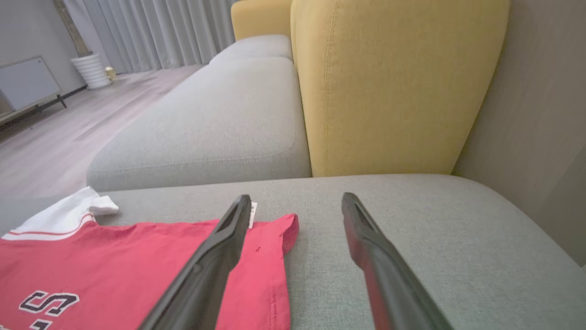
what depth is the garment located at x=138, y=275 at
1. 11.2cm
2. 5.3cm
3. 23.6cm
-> 3
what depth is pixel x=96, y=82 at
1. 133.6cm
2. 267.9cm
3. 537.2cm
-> 2
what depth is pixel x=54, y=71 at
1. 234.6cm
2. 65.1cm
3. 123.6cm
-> 1
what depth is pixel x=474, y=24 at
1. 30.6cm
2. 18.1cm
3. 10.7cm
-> 1
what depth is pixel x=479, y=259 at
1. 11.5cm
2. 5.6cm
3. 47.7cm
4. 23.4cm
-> 4
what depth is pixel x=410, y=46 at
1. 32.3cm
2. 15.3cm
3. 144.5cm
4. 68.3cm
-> 1
